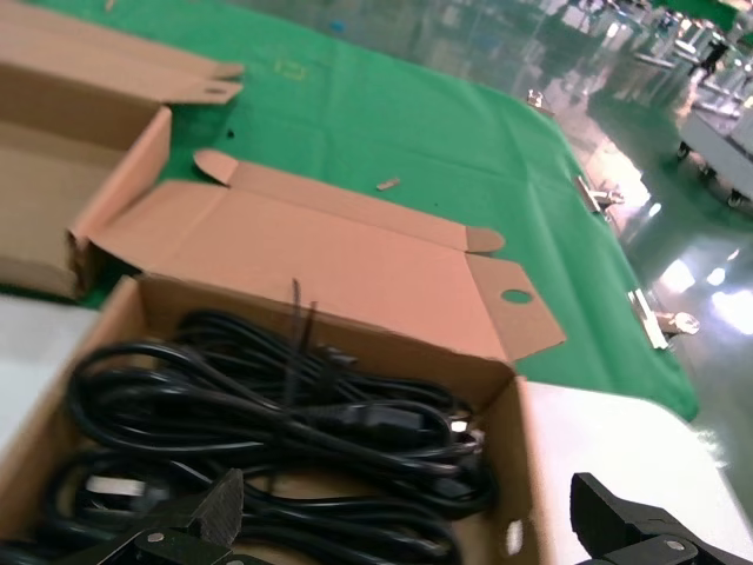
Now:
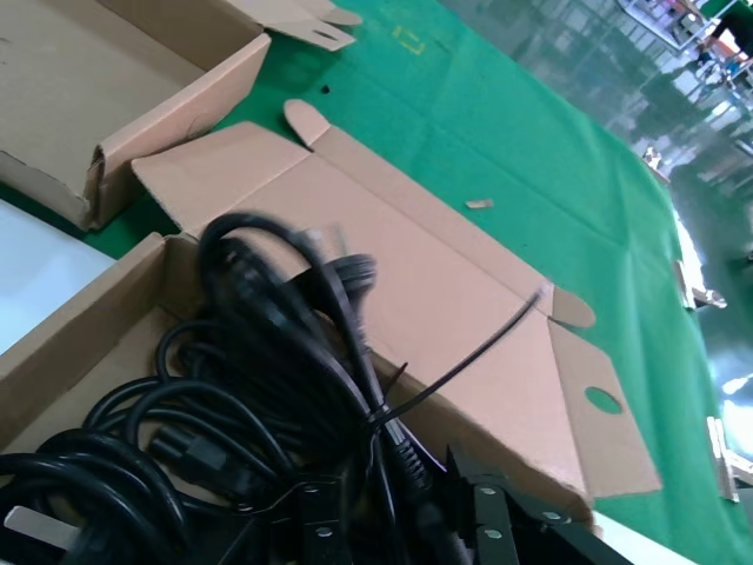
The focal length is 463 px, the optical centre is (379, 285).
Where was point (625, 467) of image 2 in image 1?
[537, 335]
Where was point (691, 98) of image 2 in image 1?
[582, 29]
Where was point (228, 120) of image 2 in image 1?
[158, 183]
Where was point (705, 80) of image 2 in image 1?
[589, 9]
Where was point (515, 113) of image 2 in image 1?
[401, 100]
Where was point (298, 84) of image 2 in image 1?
[206, 137]
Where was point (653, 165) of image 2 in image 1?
[539, 104]
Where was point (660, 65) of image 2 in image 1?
[545, 8]
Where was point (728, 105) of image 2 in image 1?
[618, 25]
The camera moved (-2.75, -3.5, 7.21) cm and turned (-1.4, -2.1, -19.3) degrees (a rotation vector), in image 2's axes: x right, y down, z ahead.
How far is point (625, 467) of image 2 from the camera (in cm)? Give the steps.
Match in image 1: (537, 335)
Lens distortion: small
With the camera's turn undone = (537, 335) rotated by (1.4, 2.1, 19.3) degrees = (531, 377)
Shift in x = 531 - 625 = -94 px
Pixels from centre = 531 - 379 = 152 px
Depth = (focal length * move right - pixels from centre * move ahead) / shift = (463 * (-2.75) - 152 * 7.21) / (-94) = (-1273.25 - 1095.92) / (-94) = -2369.17 / (-94) = 25.2 cm
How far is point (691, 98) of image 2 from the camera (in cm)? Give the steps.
Match in image 1: (582, 29)
Lens distortion: small
With the camera's turn undone = (582, 29) rotated by (1.4, 2.1, 19.3) degrees = (683, 96)
Shift in x = 683 - 691 = -8 px, too small to triangulate
Depth ~ 509.0 cm
